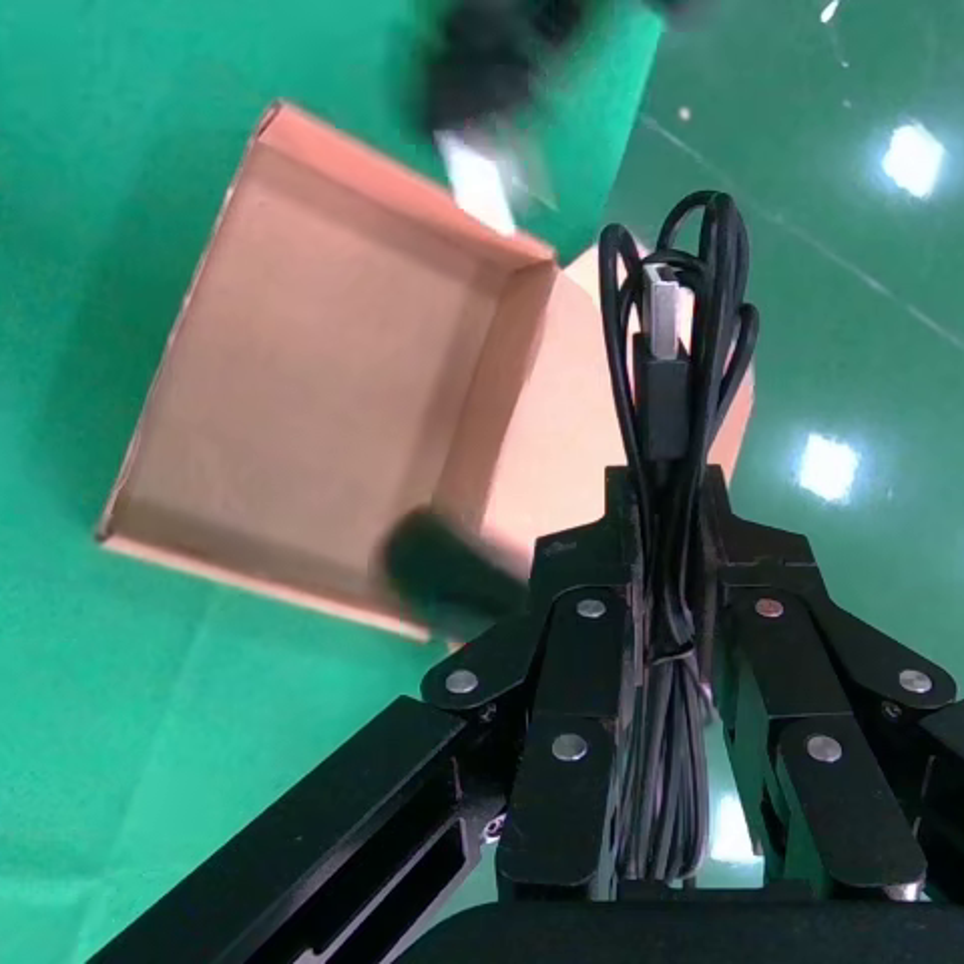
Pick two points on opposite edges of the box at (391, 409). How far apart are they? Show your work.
Physical size ≈ 24.6 cm
Edge pixels: (314, 608), (467, 217)
Size in the image = √((467 - 314)² + (608 - 217)²) = 420 px
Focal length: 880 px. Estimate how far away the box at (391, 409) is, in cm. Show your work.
Depth = focal length × physical size / size in the image = 880 × 24.6 / 420 = 51.5 cm
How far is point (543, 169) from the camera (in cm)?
58.3
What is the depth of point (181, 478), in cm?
46.2
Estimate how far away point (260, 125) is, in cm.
44.0
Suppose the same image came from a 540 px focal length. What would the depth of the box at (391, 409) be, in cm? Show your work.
Depth = focal length × physical size / size in the image = 540 × 24.6 / 420 = 31.6 cm
